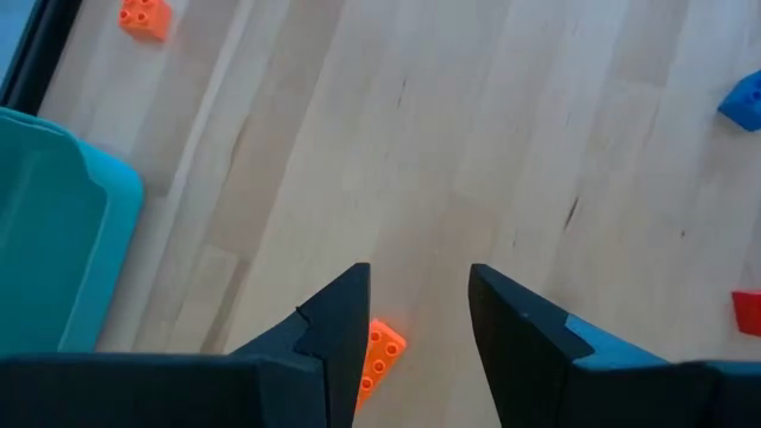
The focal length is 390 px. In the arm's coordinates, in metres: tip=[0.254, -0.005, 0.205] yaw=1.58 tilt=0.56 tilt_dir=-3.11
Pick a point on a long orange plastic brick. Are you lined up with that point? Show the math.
Long orange plastic brick: pixel (387, 344)
Going straight down, the gripper lands at: (400, 296)
Offset right in the picture ~ -0.011 m
Offset up in the picture ~ -0.037 m
Picture right, in the arm's axes = (cos(yaw), sin(yaw)) = (cos(1.58), sin(1.58)) = (-0.009, 1.000)
Picture up, in the arm's axes = (-sin(yaw), cos(yaw)) = (-1.000, -0.009)
Move = offset right * picture right + offset up * picture up = -0.011 * (-0.009, 1.000) + (-0.037) * (-1.000, -0.009) = (0.037, -0.011) m
Goal = tip + move = (0.254, -0.005) + (0.037, -0.011) = (0.291, -0.016) m
Distance to move = sqrt(0.037**2 + (-0.011)**2) = 0.039 m
Lined up (within 0.02 m)? 0.039 >= 0.02, so no
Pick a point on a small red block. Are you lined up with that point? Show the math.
Small red block: pixel (743, 303)
Going straight down, the gripper lands at: (400, 296)
Offset right in the picture ~ 0.266 m
Offset up in the picture ~ -0.008 m
Picture right, in the arm's axes = (cos(yaw), sin(yaw)) = (cos(1.58), sin(1.58)) = (-0.009, 1.000)
Picture up, in the arm's axes = (-sin(yaw), cos(yaw)) = (-1.000, -0.009)
Move = offset right * picture right + offset up * picture up = 0.266 * (-0.009, 1.000) + (-0.008) * (-1.000, -0.009) = (0.006, 0.266) m
Goal = tip + move = (0.254, -0.005) + (0.006, 0.266) = (0.260, 0.261) m
Distance to move = sqrt(0.006**2 + 0.266**2) = 0.266 m
Lined up (within 0.02 m)? 0.266 >= 0.02, so no
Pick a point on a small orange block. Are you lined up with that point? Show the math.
Small orange block: pixel (146, 27)
Going straight down, the gripper lands at: (400, 296)
Offset right in the picture ~ -0.222 m
Offset up in the picture ~ 0.231 m
Picture right, in the arm's axes = (cos(yaw), sin(yaw)) = (cos(1.58), sin(1.58)) = (-0.009, 1.000)
Picture up, in the arm's axes = (-sin(yaw), cos(yaw)) = (-1.000, -0.009)
Move = offset right * picture right + offset up * picture up = -0.222 * (-0.009, 1.000) + 0.231 * (-1.000, -0.009) = (-0.229, -0.224) m
Goal = tip + move = (0.254, -0.005) + (-0.229, -0.224) = (0.025, -0.229) m
Distance to move = sqrt((-0.229)**2 + (-0.224)**2) = 0.320 m
Lined up (within 0.02 m)? 0.320 >= 0.02, so no
